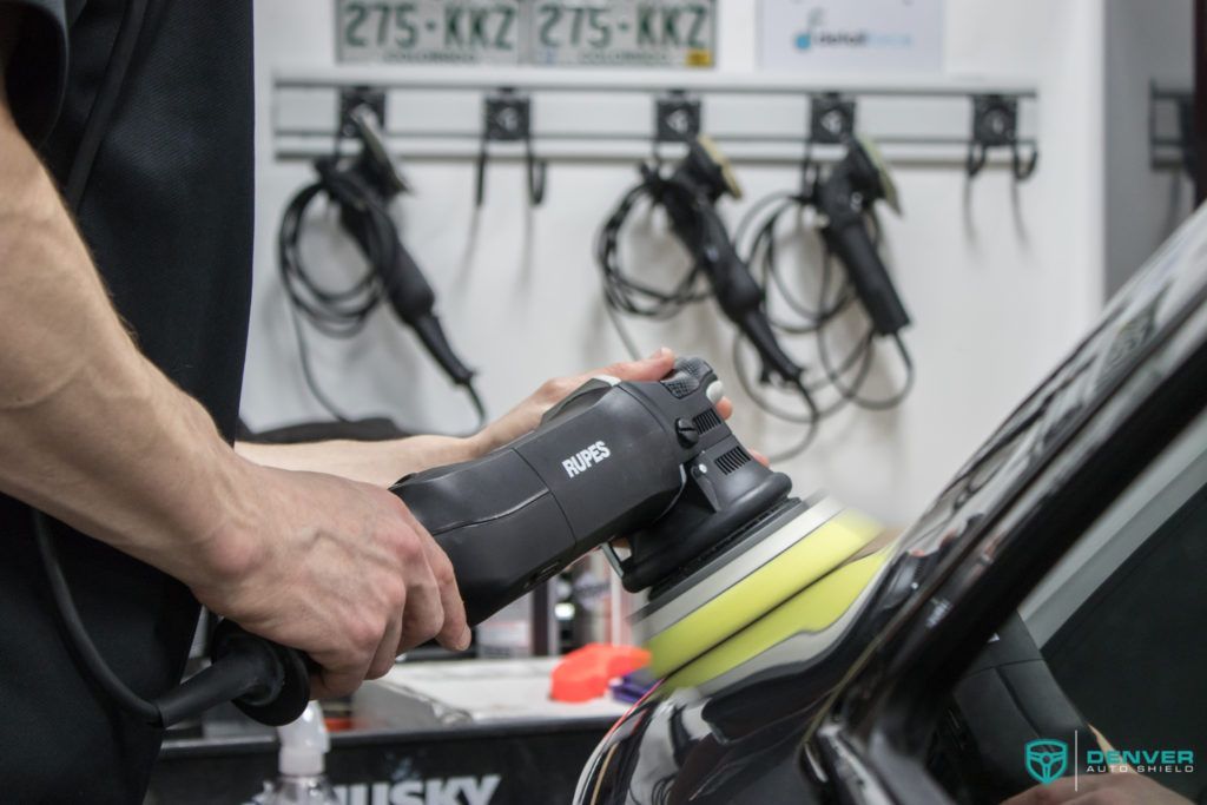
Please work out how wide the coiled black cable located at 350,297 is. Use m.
0.168 m

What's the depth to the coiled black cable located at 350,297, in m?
2.896 m

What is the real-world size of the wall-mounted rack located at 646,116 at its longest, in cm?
112.3 cm

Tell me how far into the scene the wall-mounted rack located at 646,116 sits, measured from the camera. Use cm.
295.1 cm

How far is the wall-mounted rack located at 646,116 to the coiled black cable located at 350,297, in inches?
20.3 in

